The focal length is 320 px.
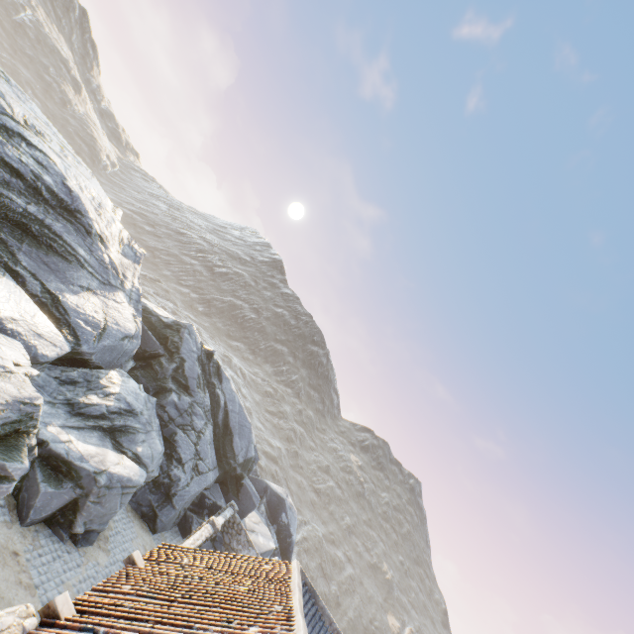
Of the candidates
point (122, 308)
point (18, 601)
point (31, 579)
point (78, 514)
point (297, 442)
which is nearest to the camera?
point (18, 601)

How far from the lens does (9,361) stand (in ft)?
25.9

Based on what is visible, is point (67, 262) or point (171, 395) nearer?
point (67, 262)

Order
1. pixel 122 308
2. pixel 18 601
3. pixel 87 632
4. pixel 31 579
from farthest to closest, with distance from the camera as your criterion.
pixel 122 308
pixel 31 579
pixel 18 601
pixel 87 632

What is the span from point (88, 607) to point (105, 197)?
62.4 ft

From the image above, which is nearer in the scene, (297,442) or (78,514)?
(78,514)

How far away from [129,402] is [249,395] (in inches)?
2082

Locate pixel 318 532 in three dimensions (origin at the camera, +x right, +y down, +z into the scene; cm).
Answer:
(24, 3532, 5197)

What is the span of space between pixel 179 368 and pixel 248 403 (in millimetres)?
41362

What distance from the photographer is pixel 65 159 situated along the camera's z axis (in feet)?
52.1

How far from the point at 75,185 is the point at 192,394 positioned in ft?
43.9

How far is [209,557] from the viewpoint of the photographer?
947 cm

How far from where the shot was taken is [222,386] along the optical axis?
24.6 metres

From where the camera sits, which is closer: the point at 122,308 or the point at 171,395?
the point at 122,308

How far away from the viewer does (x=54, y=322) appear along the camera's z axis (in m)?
12.1

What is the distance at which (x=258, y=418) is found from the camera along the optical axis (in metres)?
62.1

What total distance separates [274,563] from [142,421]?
9.39 meters

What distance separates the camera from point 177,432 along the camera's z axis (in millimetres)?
18625

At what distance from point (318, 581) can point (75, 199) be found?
51.6 metres

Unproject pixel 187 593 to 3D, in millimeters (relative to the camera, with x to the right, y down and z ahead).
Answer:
(-2812, 6022, 6895)

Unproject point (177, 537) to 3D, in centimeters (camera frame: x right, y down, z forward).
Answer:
(-819, 1297, 1866)

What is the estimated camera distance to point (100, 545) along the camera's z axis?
12.4 metres

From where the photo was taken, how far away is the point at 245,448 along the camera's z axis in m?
24.8
